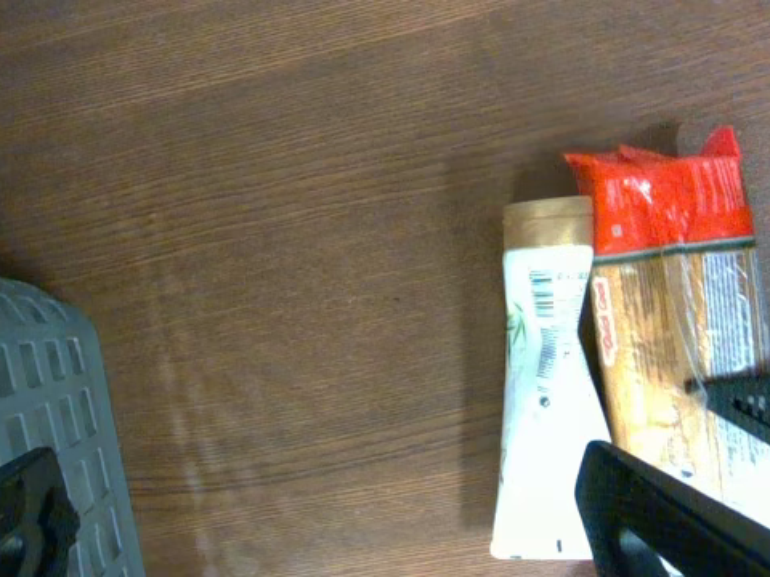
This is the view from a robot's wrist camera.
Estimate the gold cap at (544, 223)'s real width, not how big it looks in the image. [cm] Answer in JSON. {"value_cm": 2.6}
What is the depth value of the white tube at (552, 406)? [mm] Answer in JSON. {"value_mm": 296}
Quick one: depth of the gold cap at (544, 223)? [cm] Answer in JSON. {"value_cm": 29.3}
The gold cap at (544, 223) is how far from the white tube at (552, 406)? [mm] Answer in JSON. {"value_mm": 104}
